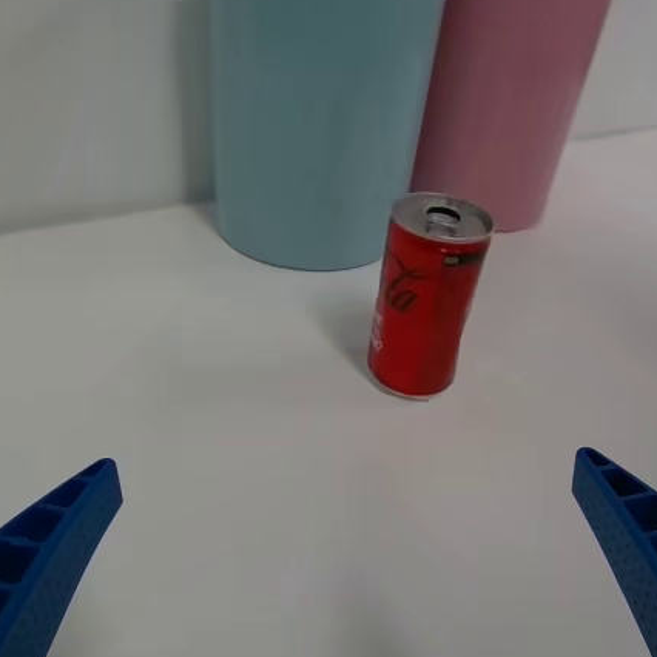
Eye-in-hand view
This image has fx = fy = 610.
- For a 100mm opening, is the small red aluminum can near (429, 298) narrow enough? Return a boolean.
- True
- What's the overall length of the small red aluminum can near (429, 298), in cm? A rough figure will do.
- Around 11cm, longest side.
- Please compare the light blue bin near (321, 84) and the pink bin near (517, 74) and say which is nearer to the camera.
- It's the light blue bin.
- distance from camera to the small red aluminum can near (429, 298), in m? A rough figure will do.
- Roughly 0.30m from the viewpoint.
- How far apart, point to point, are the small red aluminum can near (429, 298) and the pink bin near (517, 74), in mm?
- Looks like 243mm.
